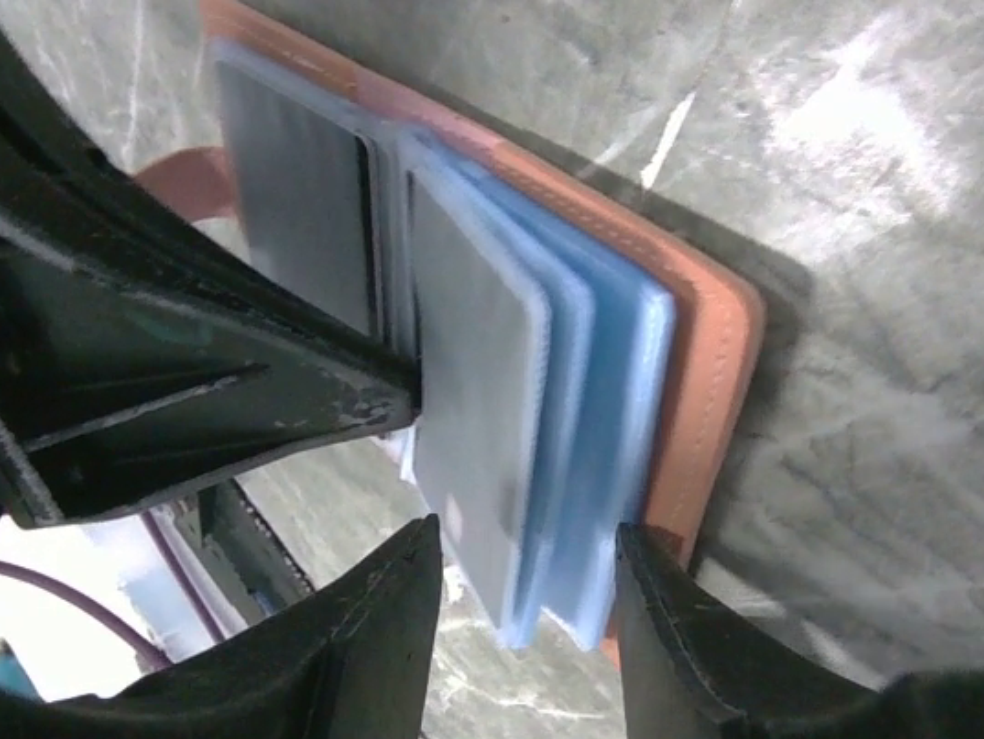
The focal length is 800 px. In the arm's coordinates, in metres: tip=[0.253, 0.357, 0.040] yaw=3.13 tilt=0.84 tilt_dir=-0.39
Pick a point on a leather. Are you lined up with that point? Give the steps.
Leather: pixel (721, 316)
Where the gripper would land if it went straight down: (547, 522)
Gap right in the picture: about 0.026 m
Gap up in the picture: about 0.049 m
Picture right, in the arm's axes = (cos(yaw), sin(yaw)) = (cos(3.13), sin(3.13)) = (-1.000, 0.012)
Picture up, in the arm's axes = (-sin(yaw), cos(yaw)) = (-0.012, -1.000)
Move = gap right * picture right + gap up * picture up = 0.026 * (-1.000, 0.012) + 0.049 * (-0.012, -1.000) = (-0.027, -0.049) m
Goal = tip + move = (0.253, 0.357) + (-0.027, -0.049) = (0.226, 0.308) m
Distance to move = sqrt((-0.027)^2 + (-0.049)^2) = 0.056 m
Lined up (within 0.02 m)? 0.056 >= 0.02, so no
